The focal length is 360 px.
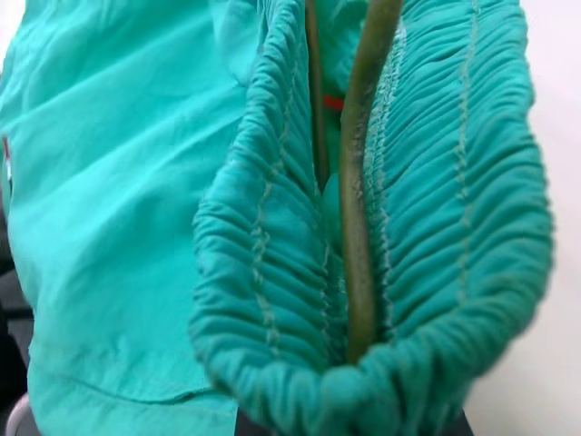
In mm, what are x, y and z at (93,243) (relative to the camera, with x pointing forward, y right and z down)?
(138, -76, 10)

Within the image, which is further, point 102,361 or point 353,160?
point 102,361

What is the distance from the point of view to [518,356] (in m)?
0.145

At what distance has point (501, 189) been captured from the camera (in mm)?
75

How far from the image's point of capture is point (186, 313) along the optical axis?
0.136 meters

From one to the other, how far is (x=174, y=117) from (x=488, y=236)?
0.450ft

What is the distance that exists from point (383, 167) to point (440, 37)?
0.131ft

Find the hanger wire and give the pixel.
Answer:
(355,227)

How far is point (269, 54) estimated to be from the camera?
90 millimetres

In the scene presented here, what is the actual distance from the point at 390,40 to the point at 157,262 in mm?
113

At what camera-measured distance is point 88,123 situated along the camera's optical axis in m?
0.171

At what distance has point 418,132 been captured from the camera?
3.57 inches

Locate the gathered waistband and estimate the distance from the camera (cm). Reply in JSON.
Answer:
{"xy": [272, 273], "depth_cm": 7.9}

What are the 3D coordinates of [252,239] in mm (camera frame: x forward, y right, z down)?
(80, -8, 5)

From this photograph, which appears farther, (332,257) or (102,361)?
(102,361)

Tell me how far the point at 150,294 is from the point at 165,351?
0.022 metres

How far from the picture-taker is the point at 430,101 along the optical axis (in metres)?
0.092

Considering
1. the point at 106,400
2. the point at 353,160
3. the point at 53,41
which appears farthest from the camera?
the point at 53,41

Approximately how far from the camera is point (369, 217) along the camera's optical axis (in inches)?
3.55
